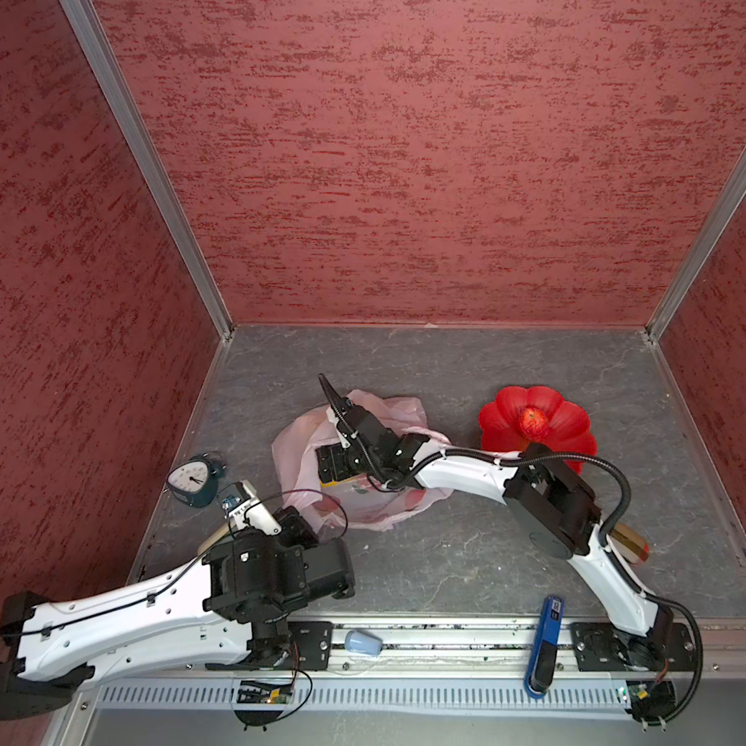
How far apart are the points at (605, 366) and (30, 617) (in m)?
1.150
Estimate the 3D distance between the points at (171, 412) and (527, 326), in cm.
93.0
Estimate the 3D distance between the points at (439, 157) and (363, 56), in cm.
21.9
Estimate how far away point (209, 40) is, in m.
0.759
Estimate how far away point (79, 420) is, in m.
0.739
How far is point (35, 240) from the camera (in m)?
0.656
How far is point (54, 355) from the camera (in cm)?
68.8
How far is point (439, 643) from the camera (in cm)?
76.9
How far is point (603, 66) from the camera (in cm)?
78.2
